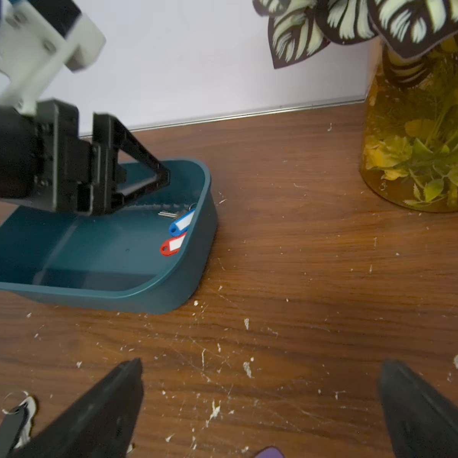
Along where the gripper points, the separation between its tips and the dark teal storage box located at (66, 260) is 8.8 in.
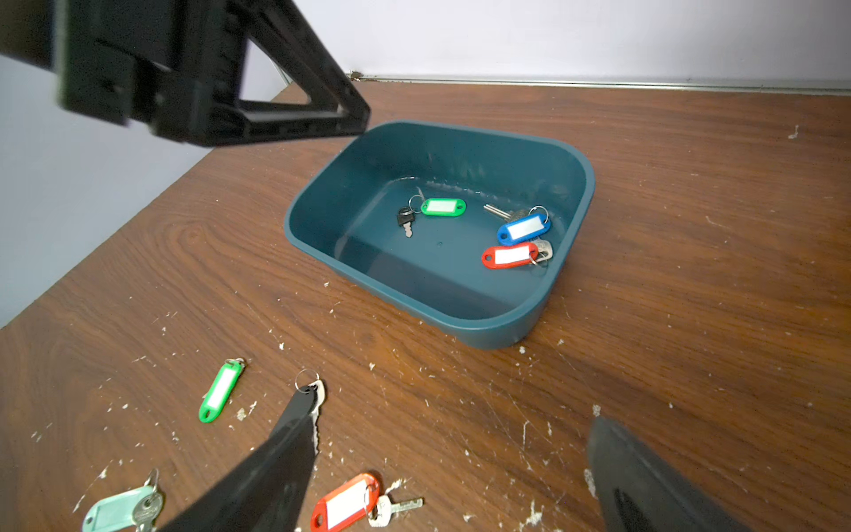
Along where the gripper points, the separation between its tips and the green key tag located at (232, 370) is 5.7 in.
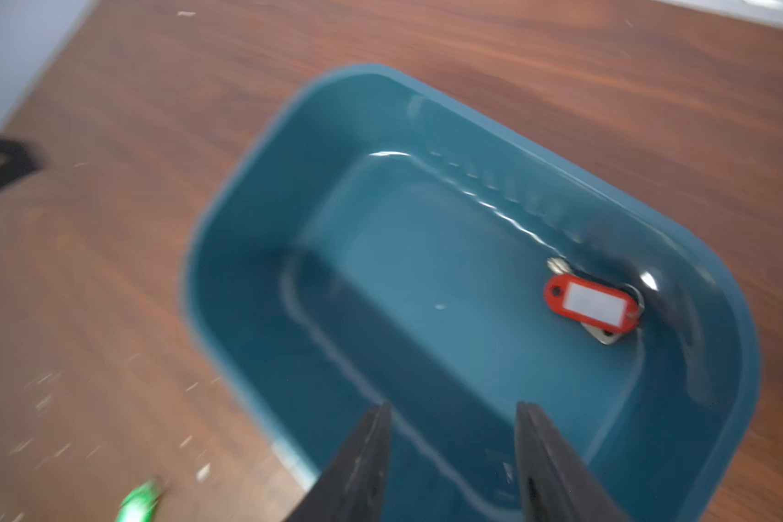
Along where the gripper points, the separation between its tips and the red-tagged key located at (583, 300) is 3.0 in.
